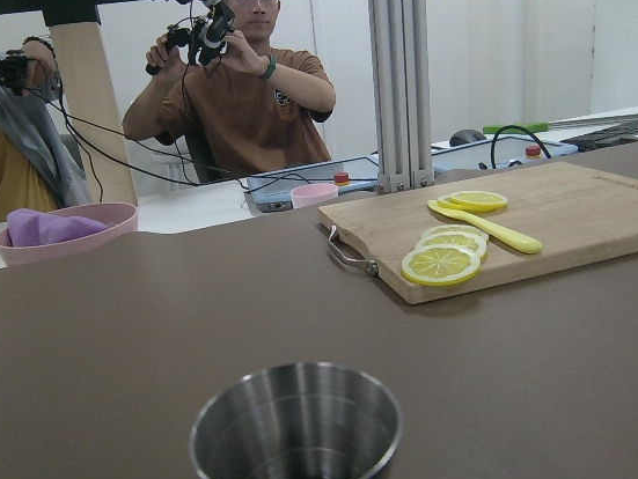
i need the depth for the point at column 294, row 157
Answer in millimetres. 1614
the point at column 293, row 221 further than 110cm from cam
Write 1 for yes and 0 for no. 0
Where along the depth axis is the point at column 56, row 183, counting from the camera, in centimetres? 148.1
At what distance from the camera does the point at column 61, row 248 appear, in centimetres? 65.7
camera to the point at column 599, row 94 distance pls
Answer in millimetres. 2309
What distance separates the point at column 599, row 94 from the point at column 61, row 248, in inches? 91.4
